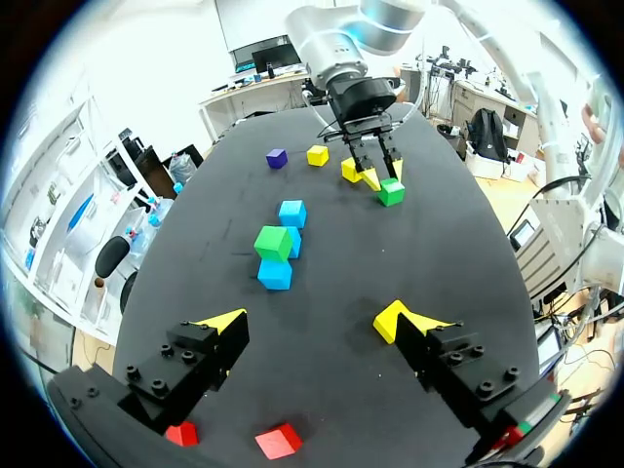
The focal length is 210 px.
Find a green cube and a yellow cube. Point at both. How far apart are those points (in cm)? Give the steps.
Green cube: pixel (274, 243), depth ~ 21.3 cm
Yellow cube: pixel (317, 153), depth ~ 36.7 cm
Gap in the image plane ~ 17.1 cm
Depth gap = 36.7 - 21.3 = 15.4 cm
Straight-line distance = sqrt(gap in the image plane**2 + depth gap**2) = sqrt(17.1**2 + 15.4**2) = 23.0 cm
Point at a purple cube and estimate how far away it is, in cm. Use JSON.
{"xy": [276, 158], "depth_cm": 38.5}
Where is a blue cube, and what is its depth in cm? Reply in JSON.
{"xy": [274, 273], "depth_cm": 22.3}
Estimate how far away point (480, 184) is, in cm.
132.7
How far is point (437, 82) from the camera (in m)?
1.569
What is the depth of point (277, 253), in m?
0.211
